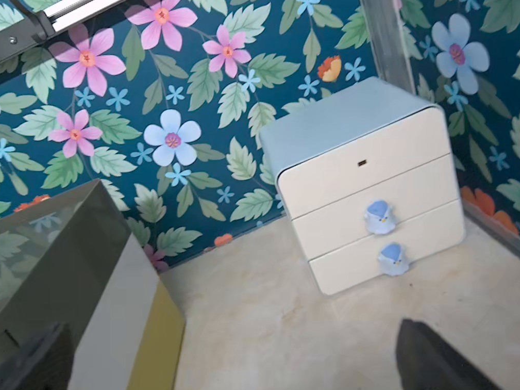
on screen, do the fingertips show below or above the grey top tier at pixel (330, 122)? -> Below.
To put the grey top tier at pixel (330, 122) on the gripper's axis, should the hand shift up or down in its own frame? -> Down.
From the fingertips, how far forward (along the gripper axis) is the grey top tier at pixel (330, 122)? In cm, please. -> Approximately 30.2 centimeters.
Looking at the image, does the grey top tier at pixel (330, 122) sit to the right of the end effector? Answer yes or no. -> Yes.
